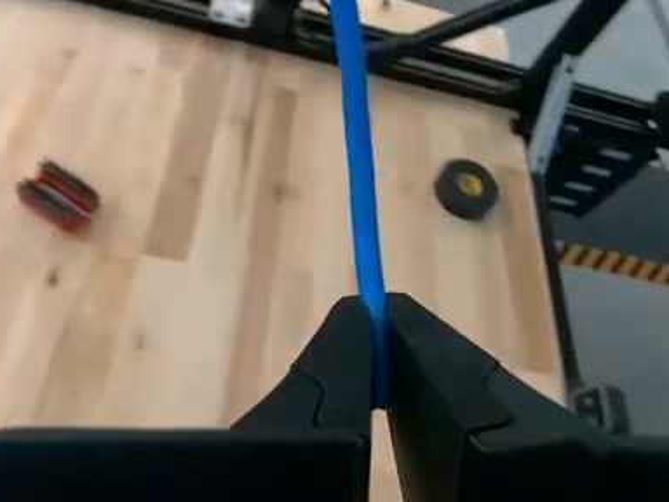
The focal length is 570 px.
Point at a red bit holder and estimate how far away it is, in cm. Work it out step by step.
Position in the image: (63, 199)
Edges: (33, 178), (91, 217)
Size in the image = √((91 − 33)² + (217 − 178)²) = 70 px
Actual size ≈ 6.6 cm
Depth = focal length × actual size / size in the image = 570 × 6.6 / 70 = 53.7 cm
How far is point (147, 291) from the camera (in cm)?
53.1
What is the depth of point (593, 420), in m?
0.55
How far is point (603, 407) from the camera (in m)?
0.54
